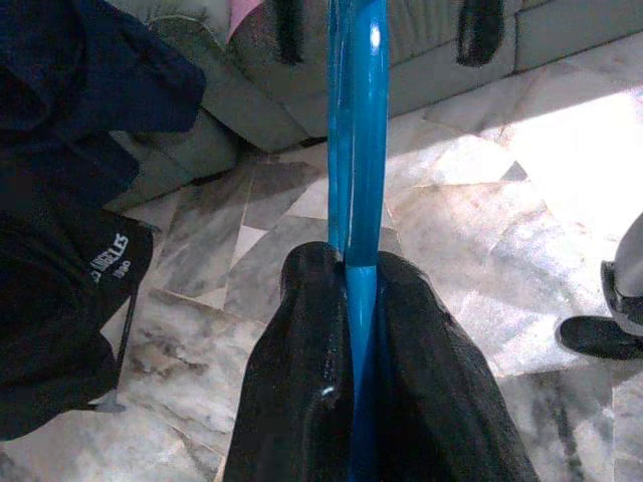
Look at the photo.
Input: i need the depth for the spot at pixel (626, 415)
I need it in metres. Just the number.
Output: 0.614
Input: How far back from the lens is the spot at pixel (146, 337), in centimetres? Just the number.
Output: 107.8
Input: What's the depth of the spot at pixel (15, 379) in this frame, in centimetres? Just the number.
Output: 60.3
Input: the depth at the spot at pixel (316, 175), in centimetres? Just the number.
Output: 107.4
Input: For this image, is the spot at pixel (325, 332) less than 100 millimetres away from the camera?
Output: Yes.
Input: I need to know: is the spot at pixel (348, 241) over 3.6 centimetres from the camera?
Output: Yes.
